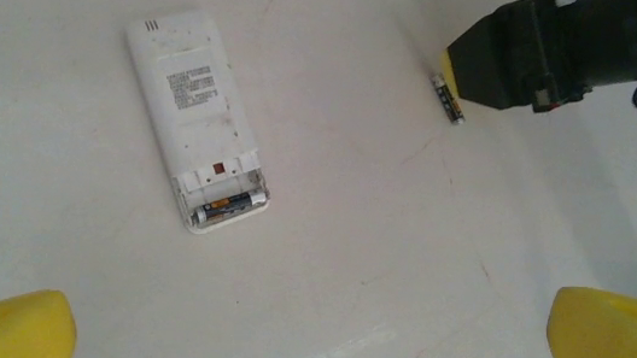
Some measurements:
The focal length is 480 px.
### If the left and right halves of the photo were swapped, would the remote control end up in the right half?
Yes.

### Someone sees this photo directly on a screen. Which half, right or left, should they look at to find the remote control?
Left.

